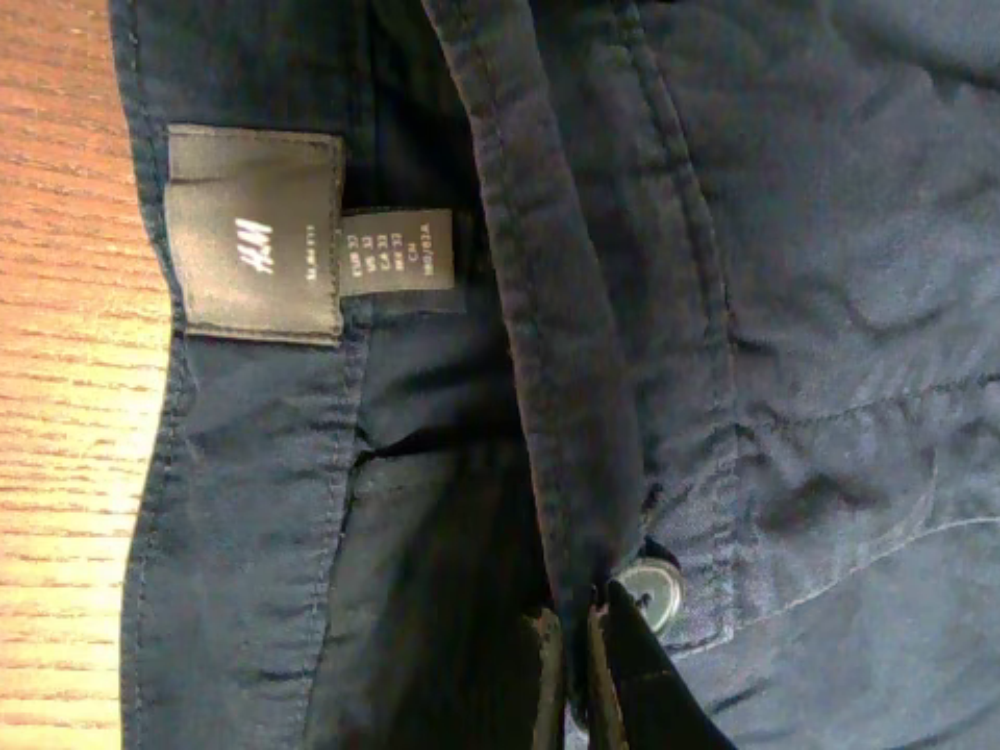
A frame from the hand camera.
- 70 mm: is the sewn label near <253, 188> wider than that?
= no
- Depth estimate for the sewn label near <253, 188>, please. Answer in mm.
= 125
